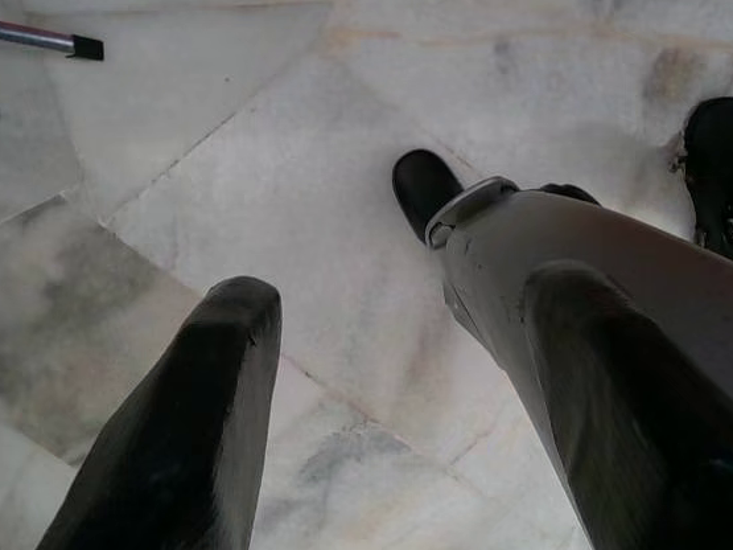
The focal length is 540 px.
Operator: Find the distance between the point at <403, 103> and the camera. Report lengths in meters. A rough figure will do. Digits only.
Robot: 0.61
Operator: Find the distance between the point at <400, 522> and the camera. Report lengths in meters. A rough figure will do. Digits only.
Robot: 0.73
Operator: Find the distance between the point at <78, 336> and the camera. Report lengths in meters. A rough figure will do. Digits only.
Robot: 0.67
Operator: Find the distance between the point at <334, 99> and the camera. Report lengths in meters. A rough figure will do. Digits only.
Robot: 0.61
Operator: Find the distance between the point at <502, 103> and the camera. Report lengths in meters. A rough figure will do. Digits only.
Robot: 0.61
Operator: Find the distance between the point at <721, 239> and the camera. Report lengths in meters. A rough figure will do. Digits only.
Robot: 0.62
